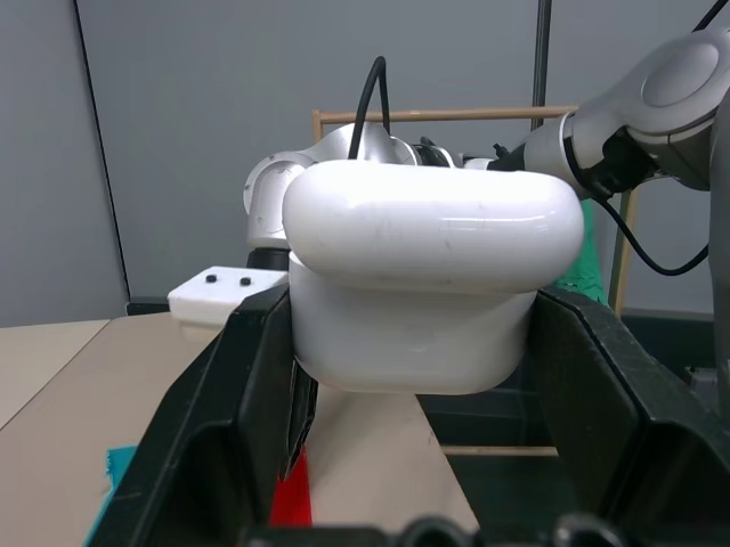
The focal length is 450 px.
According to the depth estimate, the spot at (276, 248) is 28.9 cm from the camera.
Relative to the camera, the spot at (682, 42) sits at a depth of 26.7 cm.
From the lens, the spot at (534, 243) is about 7.2 cm away.
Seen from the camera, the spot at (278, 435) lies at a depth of 7.8 cm.
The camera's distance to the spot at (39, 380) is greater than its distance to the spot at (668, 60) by 20.4 cm.
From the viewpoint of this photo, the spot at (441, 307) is 8.5 cm away.
